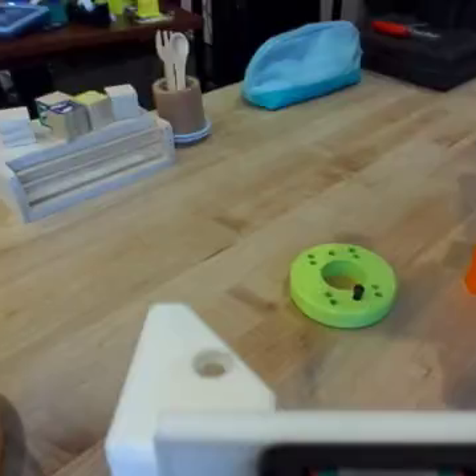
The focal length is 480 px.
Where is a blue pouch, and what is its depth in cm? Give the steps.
Position in the image: (306, 61)
Edges: (291, 31), (311, 98)
Span in the image = sqrt((311 - 291)**2 + (98 - 31)**2) = 70 px
Physical span ~ 9.9 cm
Distance = focal length * physical span / span in the image = 480 * 9.9 / 70 = 67.9 cm
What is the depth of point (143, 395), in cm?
9.8
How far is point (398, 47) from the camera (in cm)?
79.8
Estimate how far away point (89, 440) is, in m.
0.30
